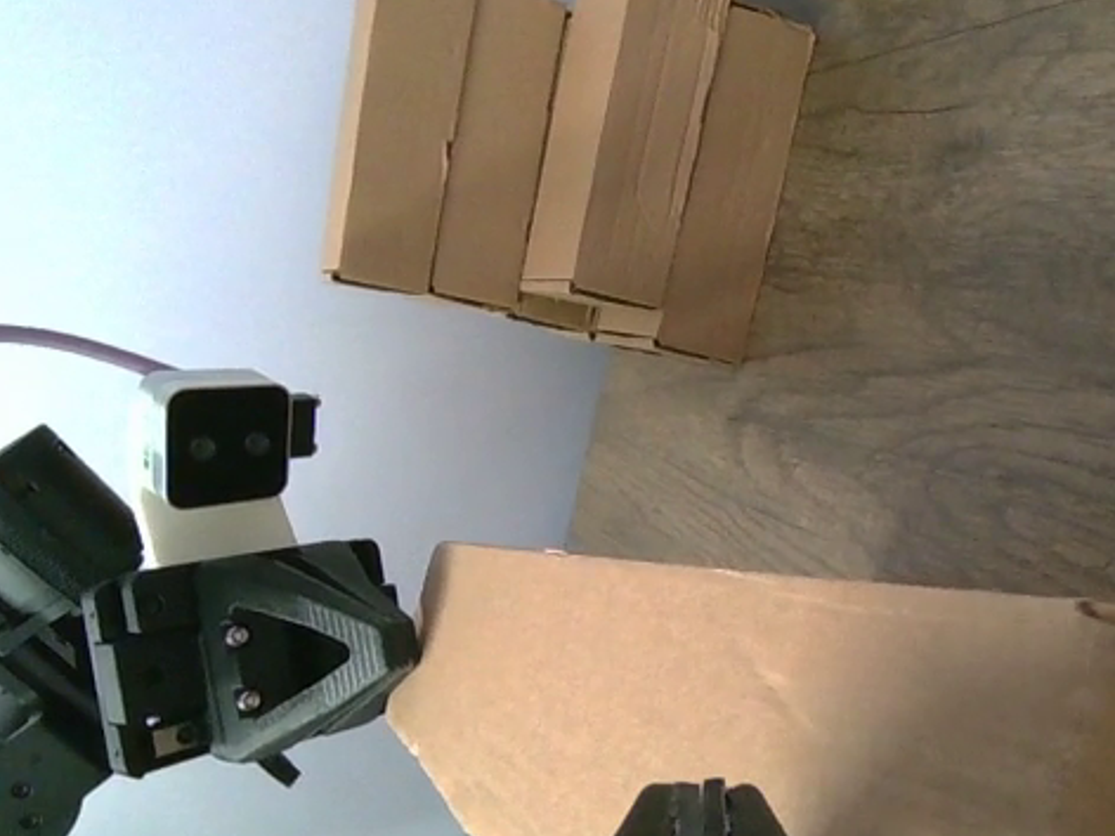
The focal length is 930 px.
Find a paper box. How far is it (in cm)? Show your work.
Pixel: (457, 48)
Opposite edges: (346, 109), (541, 142)
Span in the image = √((541 − 346)² + (142 − 109)²) = 198 px
Actual span ≈ 11.0 cm
Distance = focal length × actual span ÷ span in the image = 930 × 11.0 ÷ 198 = 51.7 cm
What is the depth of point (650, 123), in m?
0.468
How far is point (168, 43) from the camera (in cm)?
58.7
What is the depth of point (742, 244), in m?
0.498
